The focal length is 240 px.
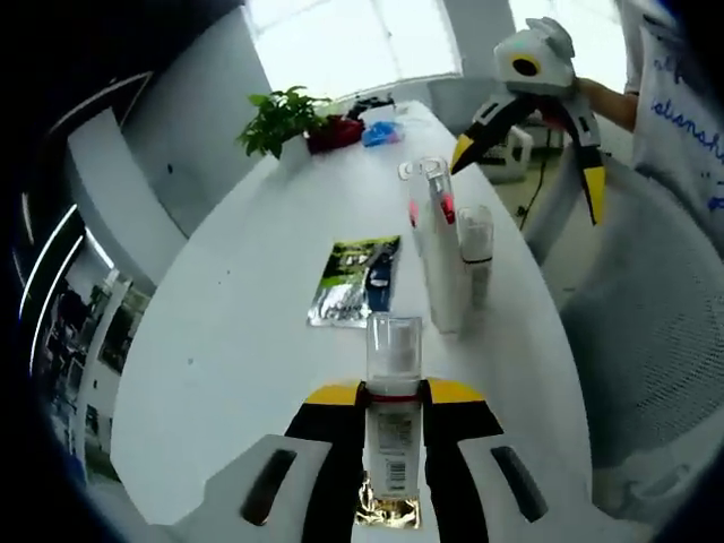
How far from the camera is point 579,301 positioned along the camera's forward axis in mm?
227

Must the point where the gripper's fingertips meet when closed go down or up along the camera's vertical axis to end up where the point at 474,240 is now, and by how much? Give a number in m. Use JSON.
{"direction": "up", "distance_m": 0.081}

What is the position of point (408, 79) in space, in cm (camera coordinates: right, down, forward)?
(20.3, -171.8, 153.6)

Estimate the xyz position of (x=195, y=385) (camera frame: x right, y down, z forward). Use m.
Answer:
(-0.332, 0.186, 0.288)

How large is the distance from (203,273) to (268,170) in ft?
2.400

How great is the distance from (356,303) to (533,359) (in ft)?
0.734

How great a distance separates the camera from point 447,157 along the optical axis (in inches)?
20.93

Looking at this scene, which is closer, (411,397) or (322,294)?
(411,397)

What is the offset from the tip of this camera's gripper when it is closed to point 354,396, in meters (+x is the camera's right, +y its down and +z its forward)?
(-0.011, 0.000, -0.031)

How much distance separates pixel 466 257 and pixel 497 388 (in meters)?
0.130

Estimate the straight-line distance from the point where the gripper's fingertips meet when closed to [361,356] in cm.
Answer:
14.5

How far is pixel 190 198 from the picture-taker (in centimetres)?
203.7

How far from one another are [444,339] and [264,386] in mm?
236

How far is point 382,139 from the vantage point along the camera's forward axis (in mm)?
704

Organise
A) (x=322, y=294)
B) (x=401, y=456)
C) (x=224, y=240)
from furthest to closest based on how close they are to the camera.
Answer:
(x=224, y=240)
(x=322, y=294)
(x=401, y=456)

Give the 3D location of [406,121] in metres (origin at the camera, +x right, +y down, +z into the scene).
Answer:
(0.094, -0.694, 0.894)

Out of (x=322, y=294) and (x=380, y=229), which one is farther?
(x=380, y=229)

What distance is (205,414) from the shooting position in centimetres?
24.7

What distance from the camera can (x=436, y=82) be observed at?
41.70 inches

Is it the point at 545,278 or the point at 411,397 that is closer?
the point at 411,397

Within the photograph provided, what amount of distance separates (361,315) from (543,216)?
11.15 inches

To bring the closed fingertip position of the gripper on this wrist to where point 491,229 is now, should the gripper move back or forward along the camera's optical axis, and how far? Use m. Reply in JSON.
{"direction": "forward", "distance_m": 0.056}

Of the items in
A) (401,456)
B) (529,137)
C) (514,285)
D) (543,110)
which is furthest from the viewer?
(529,137)

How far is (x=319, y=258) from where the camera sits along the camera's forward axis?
0.400m

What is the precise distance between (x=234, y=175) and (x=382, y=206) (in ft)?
8.104

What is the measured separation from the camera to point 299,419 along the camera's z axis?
2.81 inches

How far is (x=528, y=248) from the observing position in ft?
0.955
